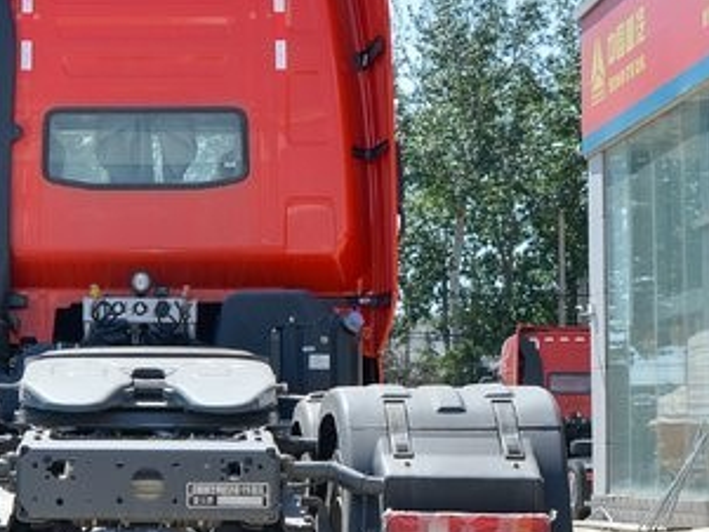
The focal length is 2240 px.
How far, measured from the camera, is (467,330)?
213ft

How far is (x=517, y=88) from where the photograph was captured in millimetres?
64426

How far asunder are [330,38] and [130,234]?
1408mm

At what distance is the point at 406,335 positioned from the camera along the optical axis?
217 ft

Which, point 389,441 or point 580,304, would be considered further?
point 580,304

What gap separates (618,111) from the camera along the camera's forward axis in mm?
40418

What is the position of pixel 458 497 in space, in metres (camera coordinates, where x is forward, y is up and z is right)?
(7.59, -0.78, 0.35)

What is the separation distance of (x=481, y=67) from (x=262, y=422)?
5614 centimetres

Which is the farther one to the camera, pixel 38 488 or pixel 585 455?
pixel 585 455

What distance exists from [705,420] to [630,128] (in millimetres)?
6041

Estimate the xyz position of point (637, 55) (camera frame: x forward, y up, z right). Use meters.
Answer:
(39.37, 3.64, 4.86)

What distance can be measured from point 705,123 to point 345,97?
2533cm

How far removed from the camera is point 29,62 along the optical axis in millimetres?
11074

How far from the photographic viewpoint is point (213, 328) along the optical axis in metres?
10.8

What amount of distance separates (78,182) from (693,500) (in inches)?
1051

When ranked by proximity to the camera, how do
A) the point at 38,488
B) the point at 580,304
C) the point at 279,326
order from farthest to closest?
the point at 580,304
the point at 279,326
the point at 38,488

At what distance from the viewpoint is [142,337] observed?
10662 millimetres

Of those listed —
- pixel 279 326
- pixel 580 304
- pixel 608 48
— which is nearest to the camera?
pixel 279 326

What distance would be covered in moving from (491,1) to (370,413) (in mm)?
57920

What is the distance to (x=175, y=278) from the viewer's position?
10927 millimetres

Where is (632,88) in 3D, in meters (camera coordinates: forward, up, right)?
(39.55, 3.09, 4.80)

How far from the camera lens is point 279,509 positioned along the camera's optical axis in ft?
25.5

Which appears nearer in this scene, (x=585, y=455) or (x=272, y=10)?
(x=272, y=10)
